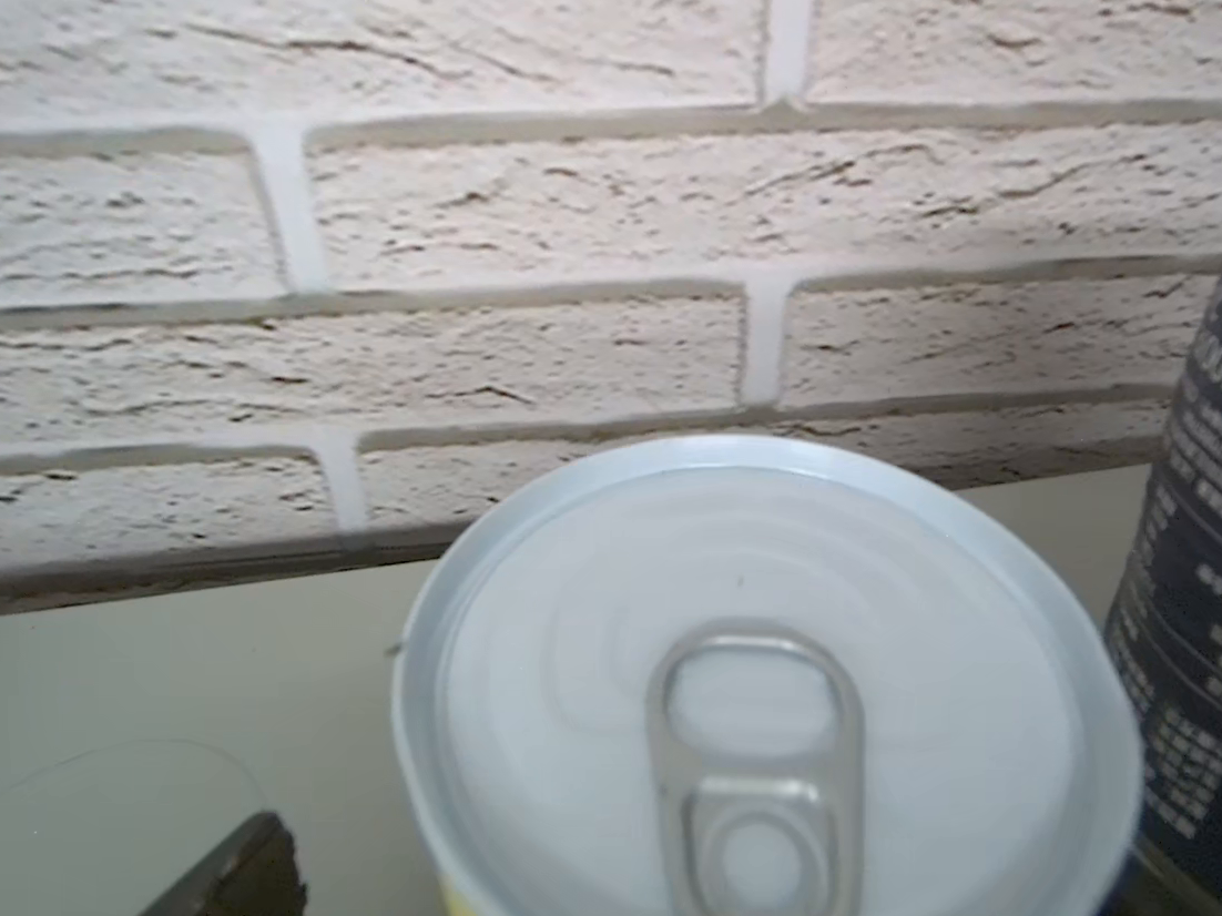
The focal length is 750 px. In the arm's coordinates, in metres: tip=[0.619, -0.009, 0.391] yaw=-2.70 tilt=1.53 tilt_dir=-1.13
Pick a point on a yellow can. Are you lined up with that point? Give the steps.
Yellow can: at (766, 753)
Where the gripper would land if lowered vertically: (649, 848)
Gap right in the picture ~ 0.012 m
Gap up in the picture ~ -0.009 m (as if seen from straight overhead; perspective puts the point's pixel above the landing spot)
Picture right, in the arm's axes = (cos(yaw), sin(yaw)) = (cos(-2.70), sin(-2.70)) = (-0.904, -0.427)
Picture up, in the arm's axes = (-sin(yaw), cos(yaw)) = (0.427, -0.904)
Move = gap right * picture right + gap up * picture up = 0.012 * (-0.904, -0.427) + (-0.009) * (0.427, -0.904) = (-0.015, 0.003) m
Goal = tip + move = (0.619, -0.009) + (-0.015, 0.003) = (0.604, -0.006) m
Length of the move = sqrt((-0.015)**2 + 0.003**2) = 0.015 m
Lined up (within 0.02 m)? 0.015 < 0.02, so yes
